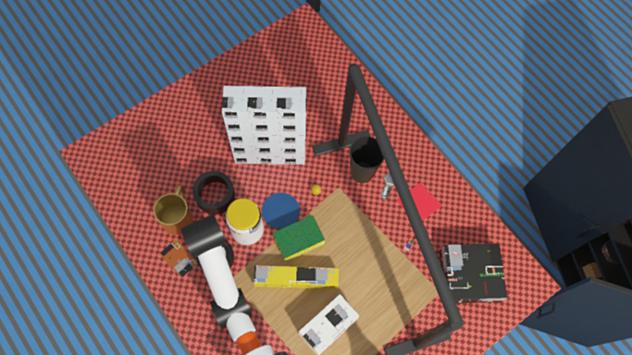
Q: Find the distance between the box @ (x=296, y=276) and the camera. In feet, please. Number only.
A: 5
Q: What's the z-distance of pixel (x=595, y=208) from the camera? In feet, please. Number only.
A: 7
Q: distance camera pixel (x=624, y=150)
In feet, please. Number only.
A: 6
Q: Report the point-to-point distance between pixel (x=595, y=208) and the mug @ (x=173, y=212). In feet, please. Number only.
A: 5
Q: I'd like the distance from the camera to pixel (x=97, y=327). In feet, please. Number only.
A: 8
Q: Distance of the card @ (x=179, y=258) from the lens? In feet, please. Number only.
A: 5
